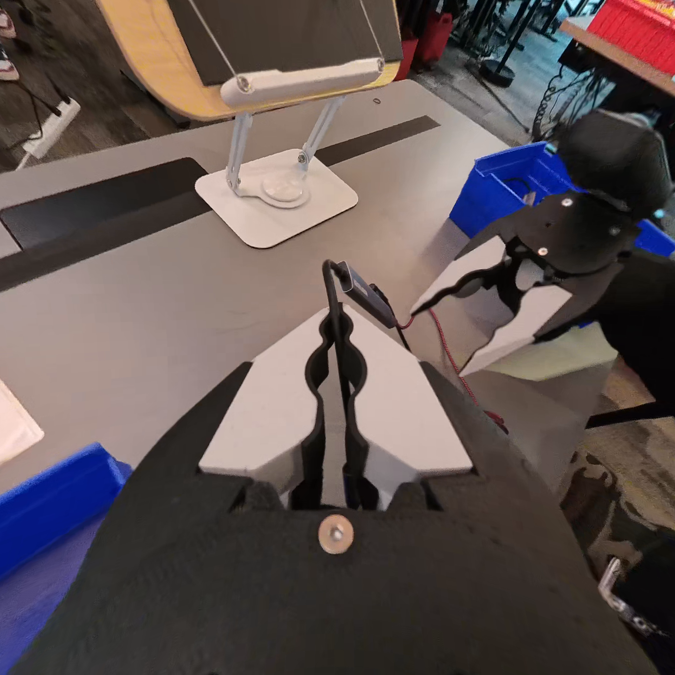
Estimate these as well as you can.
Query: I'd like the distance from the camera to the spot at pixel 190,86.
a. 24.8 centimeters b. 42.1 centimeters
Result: a
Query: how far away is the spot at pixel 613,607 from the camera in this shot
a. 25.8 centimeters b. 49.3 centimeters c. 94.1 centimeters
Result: a
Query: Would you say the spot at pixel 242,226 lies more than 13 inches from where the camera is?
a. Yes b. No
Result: a
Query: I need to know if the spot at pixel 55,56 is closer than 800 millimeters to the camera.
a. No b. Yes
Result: a
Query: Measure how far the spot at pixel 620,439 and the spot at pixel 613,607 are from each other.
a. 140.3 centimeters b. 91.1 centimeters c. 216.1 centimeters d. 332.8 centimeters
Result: a
